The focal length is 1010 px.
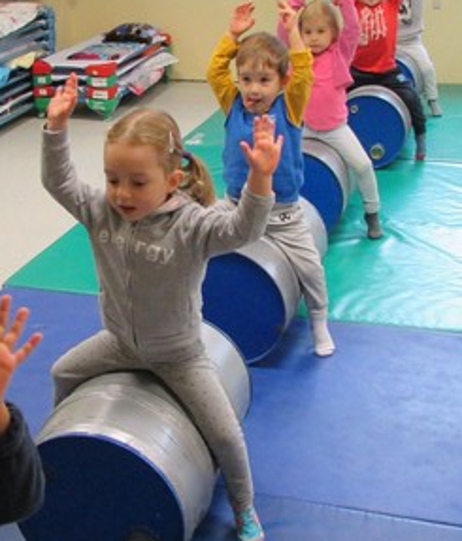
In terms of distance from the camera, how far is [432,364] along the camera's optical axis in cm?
360

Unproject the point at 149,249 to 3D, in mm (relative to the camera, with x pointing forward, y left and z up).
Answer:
(2428, 194, 49)

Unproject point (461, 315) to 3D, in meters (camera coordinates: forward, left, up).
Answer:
(3.99, -0.88, -0.18)

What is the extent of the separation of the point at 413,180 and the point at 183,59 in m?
3.19

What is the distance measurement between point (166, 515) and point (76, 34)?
661 cm

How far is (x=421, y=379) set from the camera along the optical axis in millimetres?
3494

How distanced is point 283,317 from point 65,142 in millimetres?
1276

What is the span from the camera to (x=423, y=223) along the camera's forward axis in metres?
4.99

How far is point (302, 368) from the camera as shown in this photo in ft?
11.7

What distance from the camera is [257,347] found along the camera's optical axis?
361cm

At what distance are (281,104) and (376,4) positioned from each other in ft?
7.59

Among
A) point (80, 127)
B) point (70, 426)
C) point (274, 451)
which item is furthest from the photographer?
point (80, 127)

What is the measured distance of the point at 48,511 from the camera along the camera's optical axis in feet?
7.90

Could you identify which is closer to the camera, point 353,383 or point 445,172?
point 353,383

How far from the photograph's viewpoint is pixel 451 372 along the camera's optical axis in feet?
11.6

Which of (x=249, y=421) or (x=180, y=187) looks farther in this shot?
(x=249, y=421)

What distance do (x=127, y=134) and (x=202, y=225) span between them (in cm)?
27

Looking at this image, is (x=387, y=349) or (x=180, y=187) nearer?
(x=180, y=187)

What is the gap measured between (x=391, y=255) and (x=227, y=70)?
51.2 inches

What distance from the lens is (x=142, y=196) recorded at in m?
2.40

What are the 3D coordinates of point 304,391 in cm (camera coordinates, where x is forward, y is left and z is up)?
(341, -25, -41)

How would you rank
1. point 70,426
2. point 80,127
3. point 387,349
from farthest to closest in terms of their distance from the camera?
1. point 80,127
2. point 387,349
3. point 70,426

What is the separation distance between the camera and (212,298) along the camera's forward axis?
3.58m
